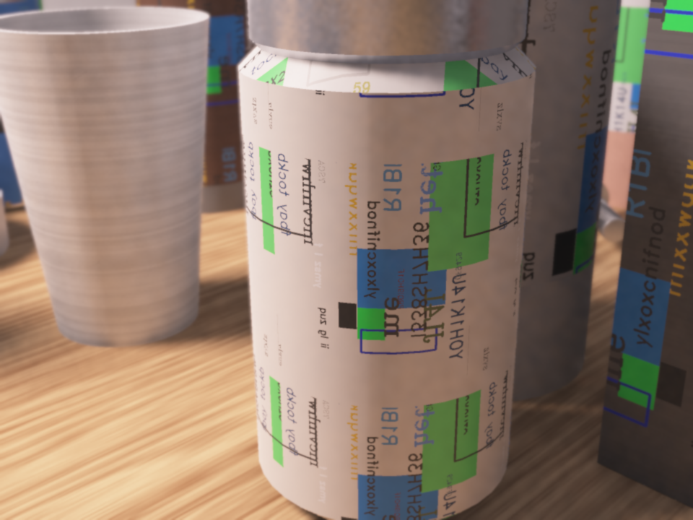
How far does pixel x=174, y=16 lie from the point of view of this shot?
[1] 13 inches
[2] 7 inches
[1] 13 inches

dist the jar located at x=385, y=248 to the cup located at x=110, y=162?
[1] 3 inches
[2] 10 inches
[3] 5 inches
[3] 5 inches

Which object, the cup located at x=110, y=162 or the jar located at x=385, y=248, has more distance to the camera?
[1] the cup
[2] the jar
[1] the cup

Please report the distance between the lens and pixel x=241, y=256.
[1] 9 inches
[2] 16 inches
[2] 16 inches

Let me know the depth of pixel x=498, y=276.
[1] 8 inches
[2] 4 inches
[1] 8 inches

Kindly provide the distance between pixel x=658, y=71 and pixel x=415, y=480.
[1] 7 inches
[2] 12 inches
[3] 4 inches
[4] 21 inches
[3] 4 inches

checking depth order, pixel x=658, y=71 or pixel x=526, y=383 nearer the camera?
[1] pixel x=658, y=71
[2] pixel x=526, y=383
[1] pixel x=658, y=71

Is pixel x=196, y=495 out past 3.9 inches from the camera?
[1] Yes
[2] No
[1] Yes

